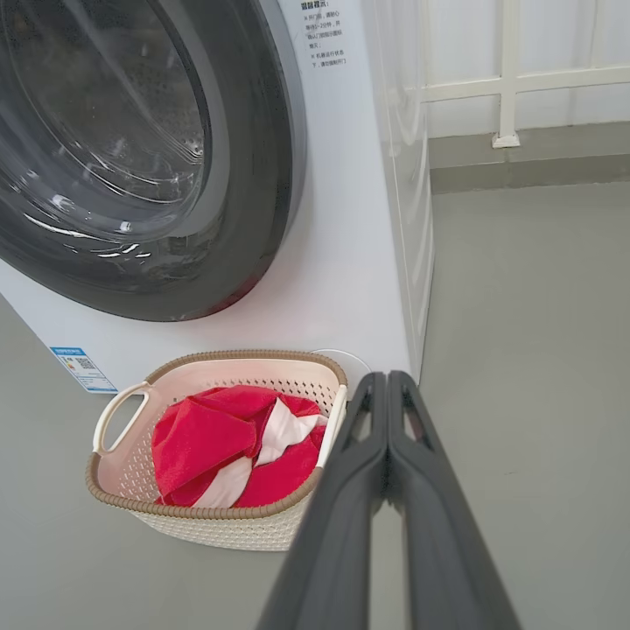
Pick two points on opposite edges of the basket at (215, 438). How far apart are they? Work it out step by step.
True span ≈ 22.9 cm
Opposite edges: (194, 542), (234, 352)
Apparent span = sqrt((234 - 194)^2 + (542 - 352)^2) = 194 px
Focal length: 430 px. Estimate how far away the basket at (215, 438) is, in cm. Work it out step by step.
Distance = focal length * true span / apparent span = 430 * 22.9 / 194 = 50.8 cm
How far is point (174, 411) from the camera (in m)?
0.489
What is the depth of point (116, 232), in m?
0.503
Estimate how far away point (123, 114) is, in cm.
44.9
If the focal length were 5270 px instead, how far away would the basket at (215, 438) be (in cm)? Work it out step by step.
Distance = focal length * true span / apparent span = 5270 * 22.9 / 194 = 622.1 cm
